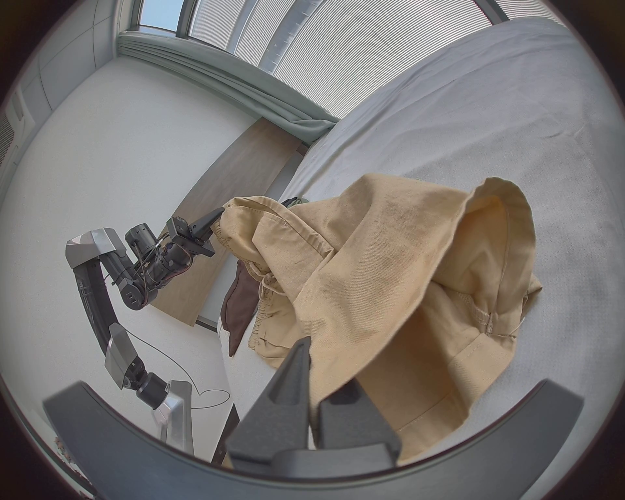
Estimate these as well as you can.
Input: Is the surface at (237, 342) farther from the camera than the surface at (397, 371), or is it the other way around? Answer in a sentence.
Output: Of the surface at (237, 342) and the surface at (397, 371), the more remote from the camera is the surface at (237, 342).
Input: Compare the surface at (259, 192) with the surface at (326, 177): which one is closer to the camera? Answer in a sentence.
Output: Of the two, the surface at (259, 192) and the surface at (326, 177), the one nearest the camera is the surface at (326, 177).
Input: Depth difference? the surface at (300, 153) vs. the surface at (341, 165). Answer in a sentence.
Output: The surface at (300, 153) sits deeper in the scene than the surface at (341, 165), by 838 mm.
